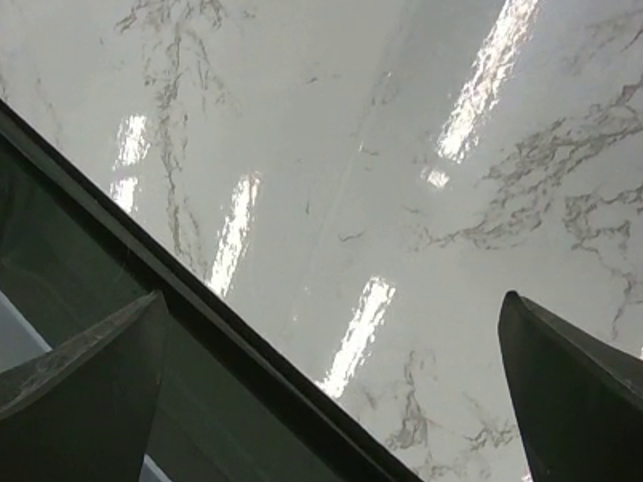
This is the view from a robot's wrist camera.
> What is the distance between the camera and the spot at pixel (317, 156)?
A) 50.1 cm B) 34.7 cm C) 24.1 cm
C
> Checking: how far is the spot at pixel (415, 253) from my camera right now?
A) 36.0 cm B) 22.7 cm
B
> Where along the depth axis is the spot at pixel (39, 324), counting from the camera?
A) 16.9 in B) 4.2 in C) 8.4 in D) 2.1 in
A
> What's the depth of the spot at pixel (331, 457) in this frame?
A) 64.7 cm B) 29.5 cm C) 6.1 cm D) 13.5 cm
B
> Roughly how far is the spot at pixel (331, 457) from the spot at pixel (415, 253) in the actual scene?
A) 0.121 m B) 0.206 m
A
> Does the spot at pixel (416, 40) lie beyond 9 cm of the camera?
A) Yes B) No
A
